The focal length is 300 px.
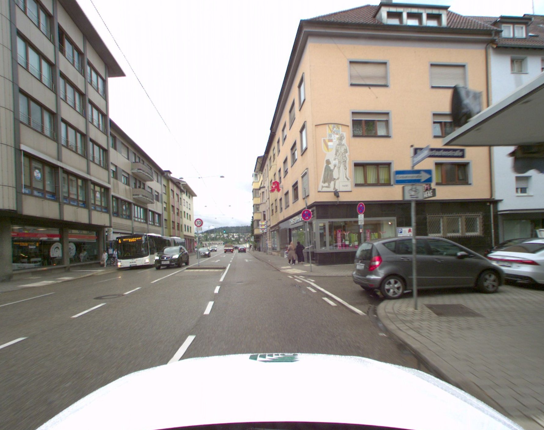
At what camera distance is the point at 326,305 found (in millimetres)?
6901

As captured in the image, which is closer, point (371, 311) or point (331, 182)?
point (371, 311)

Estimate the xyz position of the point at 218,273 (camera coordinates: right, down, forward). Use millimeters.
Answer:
(-2885, 3107, 15648)

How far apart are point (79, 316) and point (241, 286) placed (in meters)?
5.17

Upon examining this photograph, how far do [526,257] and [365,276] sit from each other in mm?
4691

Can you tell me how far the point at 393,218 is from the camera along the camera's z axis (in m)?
19.0

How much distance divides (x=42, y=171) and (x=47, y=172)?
130cm

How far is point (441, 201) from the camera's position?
19.2 meters

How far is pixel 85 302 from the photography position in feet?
26.2

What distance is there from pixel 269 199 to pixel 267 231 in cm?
664

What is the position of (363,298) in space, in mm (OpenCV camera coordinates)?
(2433, 2181, 7747)

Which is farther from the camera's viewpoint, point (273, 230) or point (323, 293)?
point (273, 230)

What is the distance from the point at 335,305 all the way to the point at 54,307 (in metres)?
7.21

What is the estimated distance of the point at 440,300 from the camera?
687cm

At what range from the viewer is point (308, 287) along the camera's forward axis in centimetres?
957

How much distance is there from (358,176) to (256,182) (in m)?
44.1

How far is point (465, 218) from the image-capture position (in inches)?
879

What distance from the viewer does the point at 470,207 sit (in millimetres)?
19354

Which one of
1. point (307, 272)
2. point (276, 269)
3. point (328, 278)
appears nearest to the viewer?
point (328, 278)

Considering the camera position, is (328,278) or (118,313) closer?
(118,313)

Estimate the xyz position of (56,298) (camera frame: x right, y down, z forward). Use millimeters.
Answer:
(-6685, 2555, 8989)

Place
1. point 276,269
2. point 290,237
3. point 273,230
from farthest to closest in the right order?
point 273,230
point 290,237
point 276,269

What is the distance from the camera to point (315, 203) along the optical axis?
18.0m
